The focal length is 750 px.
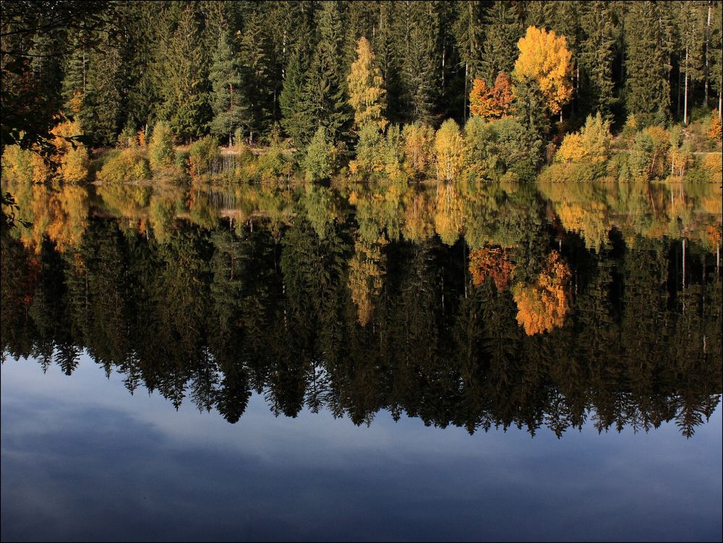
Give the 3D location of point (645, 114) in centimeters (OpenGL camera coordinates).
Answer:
(2796, 1546, -7344)

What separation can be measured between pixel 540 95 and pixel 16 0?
62.3 meters

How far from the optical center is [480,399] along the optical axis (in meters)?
9.50

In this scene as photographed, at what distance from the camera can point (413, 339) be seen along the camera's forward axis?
39.7 feet

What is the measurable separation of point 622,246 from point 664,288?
6588 millimetres

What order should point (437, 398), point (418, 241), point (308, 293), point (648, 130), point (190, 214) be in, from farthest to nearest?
point (648, 130) > point (190, 214) > point (418, 241) > point (308, 293) > point (437, 398)

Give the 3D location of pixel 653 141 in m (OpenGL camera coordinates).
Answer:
(25.26, 11.24, -64.38)

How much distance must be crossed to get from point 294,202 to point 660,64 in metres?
47.7

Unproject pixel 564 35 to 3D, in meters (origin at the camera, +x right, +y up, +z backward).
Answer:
(21.34, 24.88, -78.44)

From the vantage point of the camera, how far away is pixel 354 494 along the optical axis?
7145 millimetres

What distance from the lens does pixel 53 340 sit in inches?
494

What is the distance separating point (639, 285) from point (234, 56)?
68.0m

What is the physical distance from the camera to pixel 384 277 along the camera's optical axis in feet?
57.8

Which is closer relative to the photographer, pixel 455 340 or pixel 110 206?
pixel 455 340

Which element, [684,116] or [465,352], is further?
[684,116]

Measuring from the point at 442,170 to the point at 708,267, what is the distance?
51731 millimetres

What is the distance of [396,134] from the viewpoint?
69.4 metres

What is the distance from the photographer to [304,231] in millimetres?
27781

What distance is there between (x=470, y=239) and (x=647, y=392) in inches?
594

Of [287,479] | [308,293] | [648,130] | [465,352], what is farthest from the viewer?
[648,130]

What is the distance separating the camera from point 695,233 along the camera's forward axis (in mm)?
24250

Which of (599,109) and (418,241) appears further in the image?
(599,109)

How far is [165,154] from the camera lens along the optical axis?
2773 inches
